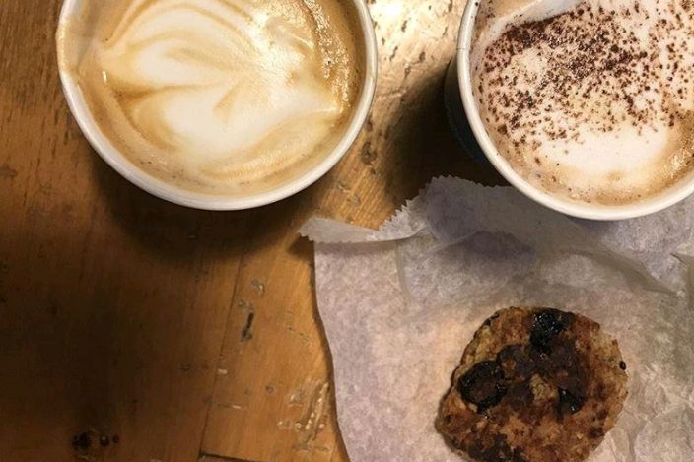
- Camera-to-chocolate chip cookie located at <533, 392> range in cm? Just the number.
= 40.0
- distance from camera to the surface at <56, 432> in cm? Just the number.
= 39.1
- What distance is the surface at <205, 389> from the camera at in cm? Just the number.
= 39.5
- Find the distance between the surface at <612, 161> and the camera. Answer in cm. Just the number.
= 34.5
- Taking 10 centimeters as the threshold, is the surface at <74, 23> beyond it from the camera? Answer yes or no.
= Yes.
- What distance is there between the chocolate chip cookie located at <533, 392> and the surface at <612, 161> in cm? Just the number.
= 9.7
- What's the as-the-crow-flies distance from the surface at <74, 23> to the surface at <56, 432> in cm? Just the number.
= 14.6
